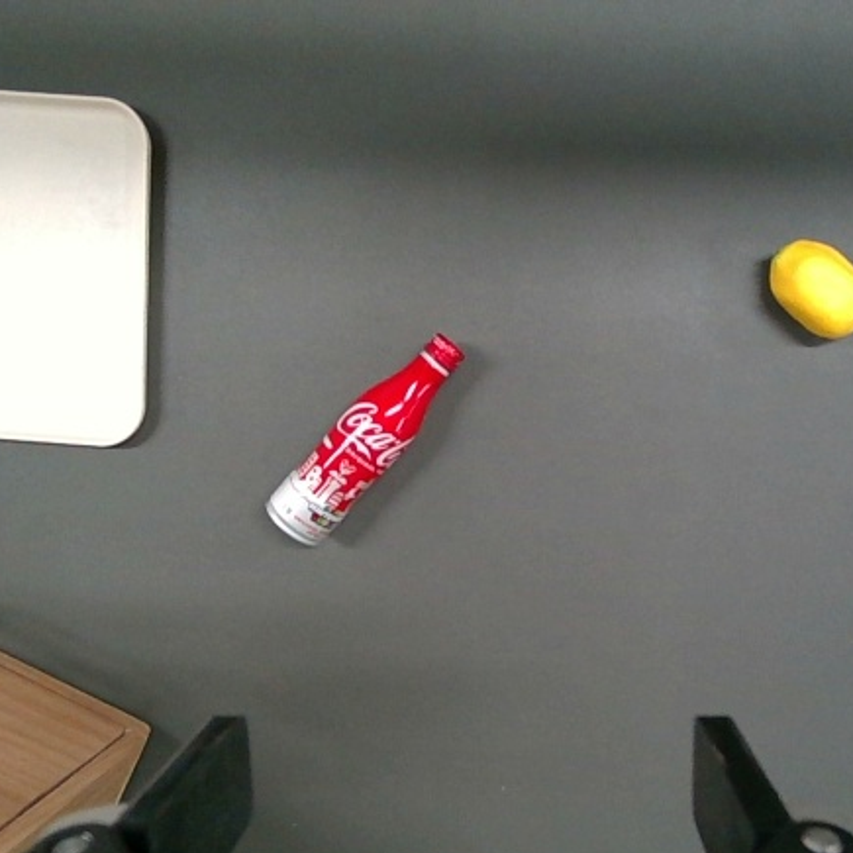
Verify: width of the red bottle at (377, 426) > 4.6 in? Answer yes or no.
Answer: no
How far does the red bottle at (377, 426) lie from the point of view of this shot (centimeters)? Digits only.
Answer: 56.4
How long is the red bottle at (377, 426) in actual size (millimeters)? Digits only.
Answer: 193
